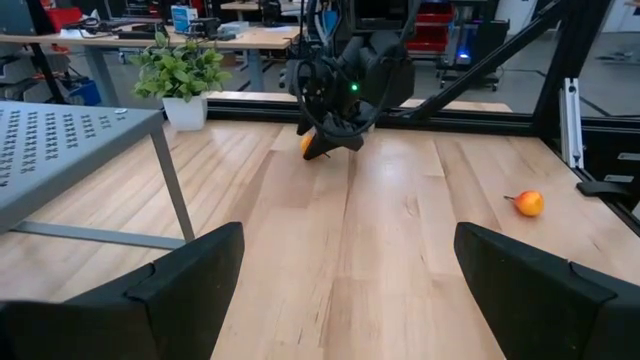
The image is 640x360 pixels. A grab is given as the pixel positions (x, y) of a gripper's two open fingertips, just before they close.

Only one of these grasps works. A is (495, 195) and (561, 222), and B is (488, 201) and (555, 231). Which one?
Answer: A

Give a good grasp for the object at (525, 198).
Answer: [[514, 194], [538, 226]]

